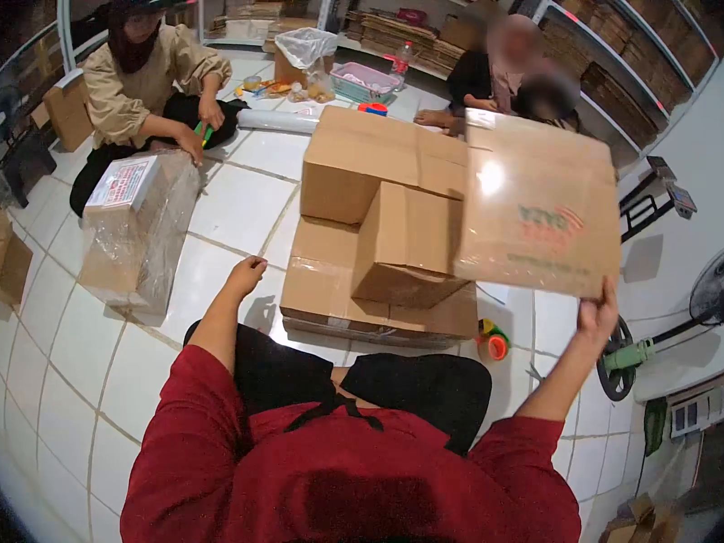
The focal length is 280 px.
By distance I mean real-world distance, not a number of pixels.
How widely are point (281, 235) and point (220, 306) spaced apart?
0.398 m

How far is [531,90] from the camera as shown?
38.94 inches

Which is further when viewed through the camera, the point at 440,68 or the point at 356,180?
the point at 440,68

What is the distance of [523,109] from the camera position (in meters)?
1.011

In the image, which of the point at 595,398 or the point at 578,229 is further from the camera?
the point at 595,398

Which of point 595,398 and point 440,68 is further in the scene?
point 440,68

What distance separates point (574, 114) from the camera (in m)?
1.120

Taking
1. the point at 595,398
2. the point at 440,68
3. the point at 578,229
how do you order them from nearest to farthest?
the point at 578,229 < the point at 595,398 < the point at 440,68

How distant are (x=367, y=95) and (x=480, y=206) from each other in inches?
41.46

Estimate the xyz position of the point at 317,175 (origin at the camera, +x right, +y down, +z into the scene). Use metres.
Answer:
(-0.085, -0.182, 0.505)

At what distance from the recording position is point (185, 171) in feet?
2.080

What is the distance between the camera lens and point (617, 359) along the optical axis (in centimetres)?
79.1

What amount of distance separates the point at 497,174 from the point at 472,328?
0.387 m

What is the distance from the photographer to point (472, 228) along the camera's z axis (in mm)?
362

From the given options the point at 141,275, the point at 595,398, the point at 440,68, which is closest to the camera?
the point at 141,275

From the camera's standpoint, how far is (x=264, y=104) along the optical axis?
1.016 meters

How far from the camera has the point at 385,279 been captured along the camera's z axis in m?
0.509

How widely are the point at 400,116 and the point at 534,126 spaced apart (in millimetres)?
971

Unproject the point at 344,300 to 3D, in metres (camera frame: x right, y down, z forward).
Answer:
(-0.036, 0.058, 0.555)

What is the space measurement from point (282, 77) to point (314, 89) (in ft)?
0.547

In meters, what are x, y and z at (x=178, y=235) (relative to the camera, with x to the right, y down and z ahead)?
(-0.502, -0.100, 0.637)

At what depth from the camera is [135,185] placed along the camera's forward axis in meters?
0.434

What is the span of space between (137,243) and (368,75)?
1.266 meters
